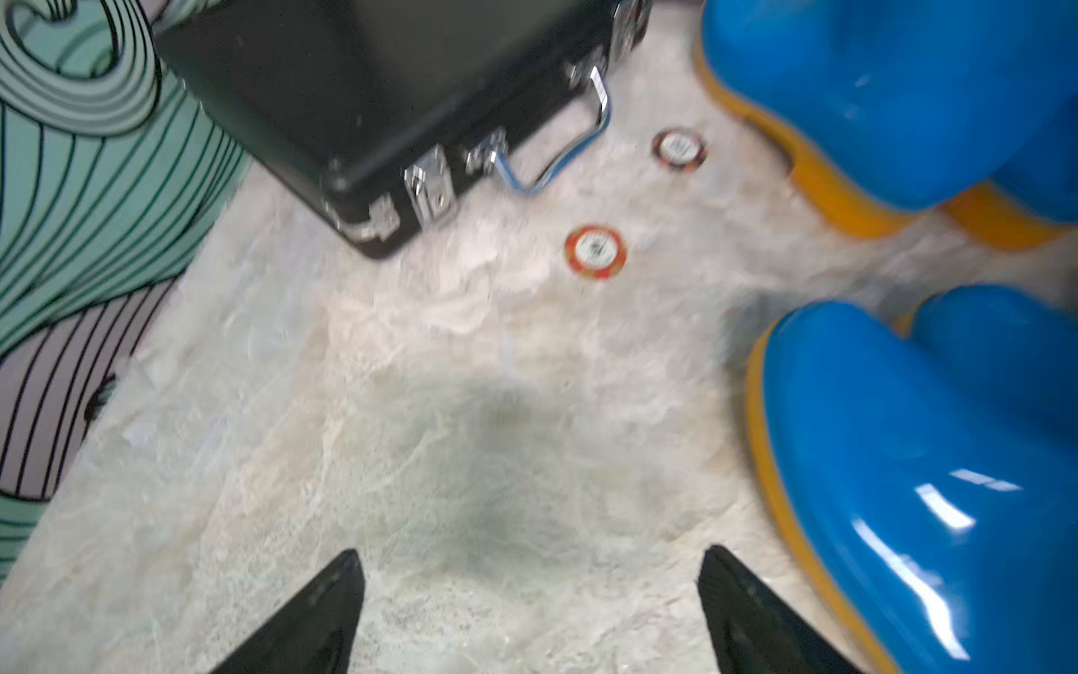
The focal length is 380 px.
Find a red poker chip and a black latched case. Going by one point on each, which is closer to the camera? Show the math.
Red poker chip: at (597, 254), depth ≈ 24.6 cm
Black latched case: at (361, 92), depth ≈ 21.5 cm
Comparison: 21.5 < 24.6
Answer: black latched case
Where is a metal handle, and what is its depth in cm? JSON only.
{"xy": [492, 153], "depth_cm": 24.1}
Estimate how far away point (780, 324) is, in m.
0.185
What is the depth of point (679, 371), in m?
0.213
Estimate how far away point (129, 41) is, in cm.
24.4
